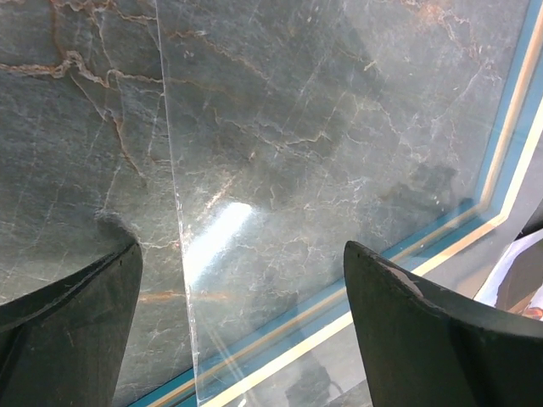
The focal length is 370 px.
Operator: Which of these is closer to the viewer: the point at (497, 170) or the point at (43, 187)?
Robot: point at (43, 187)
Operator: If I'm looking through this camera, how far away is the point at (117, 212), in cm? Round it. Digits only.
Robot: 13
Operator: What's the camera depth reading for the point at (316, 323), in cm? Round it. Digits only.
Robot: 23
